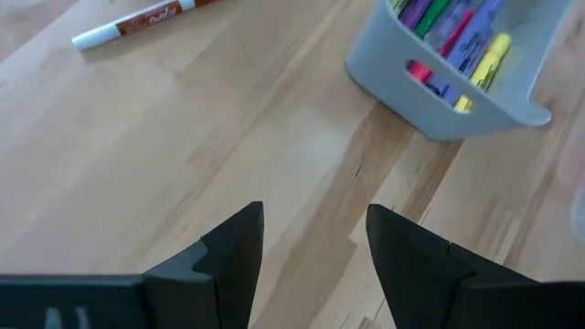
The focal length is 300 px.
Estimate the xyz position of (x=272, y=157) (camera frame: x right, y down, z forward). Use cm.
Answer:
(-1.7, -0.8, 22.5)

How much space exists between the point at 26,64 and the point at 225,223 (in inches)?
8.51

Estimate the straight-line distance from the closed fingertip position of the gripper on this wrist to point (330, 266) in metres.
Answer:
0.126

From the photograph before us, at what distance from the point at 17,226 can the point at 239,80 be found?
6.78 inches

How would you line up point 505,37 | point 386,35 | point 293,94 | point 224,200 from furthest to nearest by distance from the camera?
point 505,37, point 293,94, point 224,200, point 386,35

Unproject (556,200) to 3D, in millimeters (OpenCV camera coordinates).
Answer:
(249, 31, 278)

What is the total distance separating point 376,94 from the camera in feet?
0.811

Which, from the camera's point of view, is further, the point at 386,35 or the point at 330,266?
the point at 330,266

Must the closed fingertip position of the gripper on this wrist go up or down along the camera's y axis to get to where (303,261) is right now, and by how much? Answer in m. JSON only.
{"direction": "down", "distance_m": 0.050}

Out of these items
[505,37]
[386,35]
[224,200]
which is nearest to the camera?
[386,35]

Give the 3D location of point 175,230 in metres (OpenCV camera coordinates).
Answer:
(-0.081, 0.043, 0.202)

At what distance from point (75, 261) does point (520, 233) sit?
351mm

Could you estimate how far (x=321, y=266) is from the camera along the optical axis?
0.220 m

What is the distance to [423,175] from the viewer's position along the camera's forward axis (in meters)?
0.252

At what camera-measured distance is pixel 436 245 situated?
7.3cm

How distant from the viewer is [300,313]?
0.691 ft

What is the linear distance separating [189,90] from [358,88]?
0.137 meters

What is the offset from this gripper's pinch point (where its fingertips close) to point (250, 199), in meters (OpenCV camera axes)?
(-0.042, 0.004, 0.107)

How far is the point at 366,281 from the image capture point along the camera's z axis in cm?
22.6

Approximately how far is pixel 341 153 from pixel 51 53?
220 mm

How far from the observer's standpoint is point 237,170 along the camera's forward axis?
218 mm

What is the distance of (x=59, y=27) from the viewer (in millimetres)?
207

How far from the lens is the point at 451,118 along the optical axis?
21.9cm

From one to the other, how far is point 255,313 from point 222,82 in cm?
17.0

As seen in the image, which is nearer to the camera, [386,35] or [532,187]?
[386,35]

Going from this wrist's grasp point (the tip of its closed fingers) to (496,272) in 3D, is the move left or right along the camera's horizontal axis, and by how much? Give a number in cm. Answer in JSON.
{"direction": "right", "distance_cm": 3.2}

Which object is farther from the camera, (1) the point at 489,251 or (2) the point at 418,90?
(1) the point at 489,251
